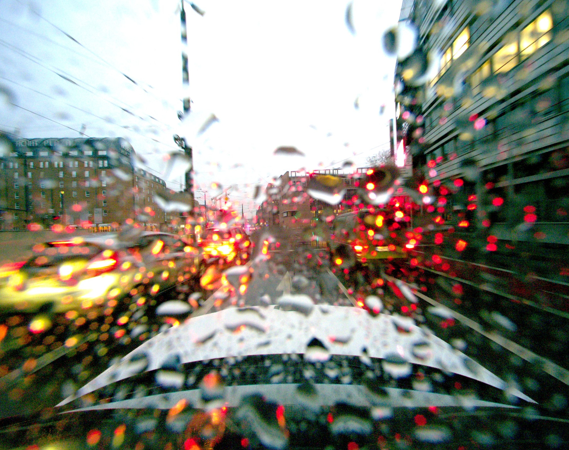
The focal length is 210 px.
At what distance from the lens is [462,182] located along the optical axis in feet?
58.3

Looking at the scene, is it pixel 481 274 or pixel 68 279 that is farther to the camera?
pixel 481 274

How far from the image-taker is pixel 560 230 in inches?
380

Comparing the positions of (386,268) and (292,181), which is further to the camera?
(292,181)

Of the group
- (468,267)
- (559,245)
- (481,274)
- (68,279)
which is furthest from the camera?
(559,245)

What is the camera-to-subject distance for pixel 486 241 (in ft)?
41.2

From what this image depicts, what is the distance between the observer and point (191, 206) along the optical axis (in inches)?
467

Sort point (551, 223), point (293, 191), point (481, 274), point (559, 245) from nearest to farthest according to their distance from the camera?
point (481, 274), point (559, 245), point (551, 223), point (293, 191)

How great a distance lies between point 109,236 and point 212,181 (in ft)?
52.9

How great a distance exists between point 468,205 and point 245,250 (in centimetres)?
1865

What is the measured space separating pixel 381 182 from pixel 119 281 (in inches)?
871

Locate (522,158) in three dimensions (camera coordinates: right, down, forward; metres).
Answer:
(11.96, -3.31, 10.44)

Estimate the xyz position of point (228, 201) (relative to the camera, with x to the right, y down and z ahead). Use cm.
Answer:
(-499, -205, 1917)

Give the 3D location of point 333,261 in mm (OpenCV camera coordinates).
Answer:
(1460, 1063, 6260)

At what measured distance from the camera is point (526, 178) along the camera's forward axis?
11177 millimetres

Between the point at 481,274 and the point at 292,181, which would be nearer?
the point at 481,274

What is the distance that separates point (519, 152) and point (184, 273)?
15.9m

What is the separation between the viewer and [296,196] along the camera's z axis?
75171mm

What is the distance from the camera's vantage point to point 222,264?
838 centimetres

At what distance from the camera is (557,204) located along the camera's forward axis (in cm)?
1007

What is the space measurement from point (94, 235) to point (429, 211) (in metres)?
23.1

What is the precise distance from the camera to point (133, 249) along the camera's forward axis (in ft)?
11.4

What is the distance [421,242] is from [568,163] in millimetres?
11082
